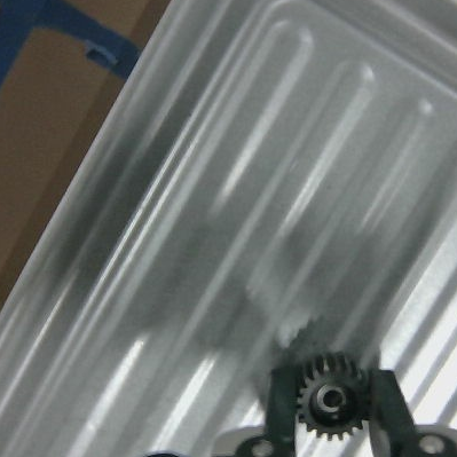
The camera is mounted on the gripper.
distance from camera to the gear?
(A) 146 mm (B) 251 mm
(A) 146 mm
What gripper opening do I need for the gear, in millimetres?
19 mm
